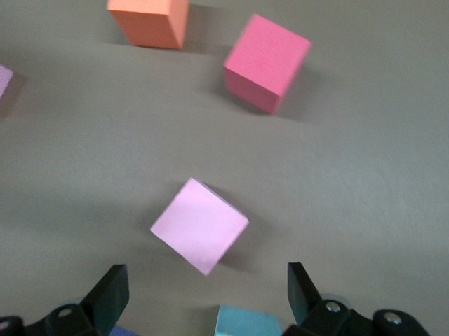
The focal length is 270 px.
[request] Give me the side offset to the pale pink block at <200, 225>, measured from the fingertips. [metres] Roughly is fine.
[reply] left: 0.01 metres
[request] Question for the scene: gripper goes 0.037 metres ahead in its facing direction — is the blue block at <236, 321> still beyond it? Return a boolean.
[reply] true
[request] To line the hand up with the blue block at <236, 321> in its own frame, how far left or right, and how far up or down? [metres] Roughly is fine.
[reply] right: 0.02 metres, then down: 0.09 metres
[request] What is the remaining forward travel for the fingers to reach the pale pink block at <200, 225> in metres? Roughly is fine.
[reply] about 0.07 metres
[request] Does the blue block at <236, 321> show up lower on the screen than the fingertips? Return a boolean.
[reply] true
